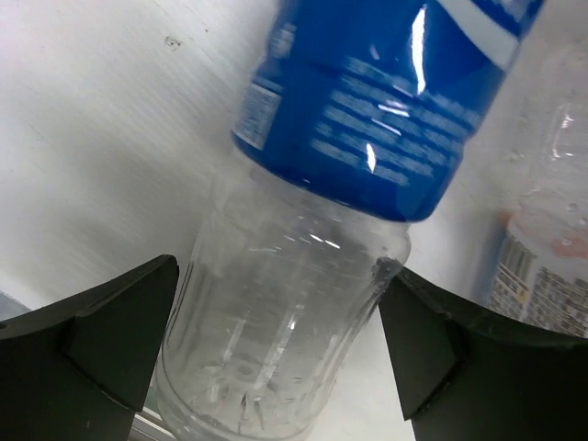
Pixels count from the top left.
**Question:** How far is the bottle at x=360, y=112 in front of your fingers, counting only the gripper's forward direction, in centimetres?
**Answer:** Roughly 1.7 cm ahead of the tips.

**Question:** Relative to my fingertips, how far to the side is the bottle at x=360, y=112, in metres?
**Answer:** 0.028 m to the right, more or less.

